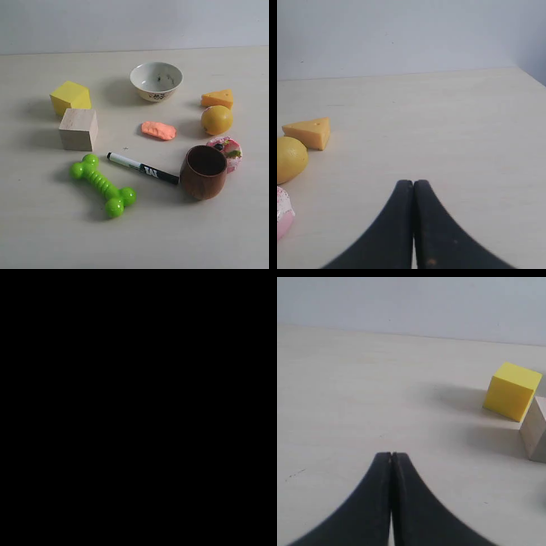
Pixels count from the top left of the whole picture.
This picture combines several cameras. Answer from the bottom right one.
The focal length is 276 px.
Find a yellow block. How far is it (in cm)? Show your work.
Position in the image: (512, 391)
Edge pixels: (501, 414), (521, 367)
Size in pixels = sqrt((521 - 501)**2 + (414 - 367)**2) = 51 px
Physical size ~ 8.2 cm
Depth = focal length * physical size / size in pixels = 276 * 8.2 / 51 = 44.4 cm
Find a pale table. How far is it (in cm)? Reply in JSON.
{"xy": [324, 418], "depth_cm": 40.1}
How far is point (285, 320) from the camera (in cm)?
65.7
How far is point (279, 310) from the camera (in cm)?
64.3
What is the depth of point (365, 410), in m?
0.421
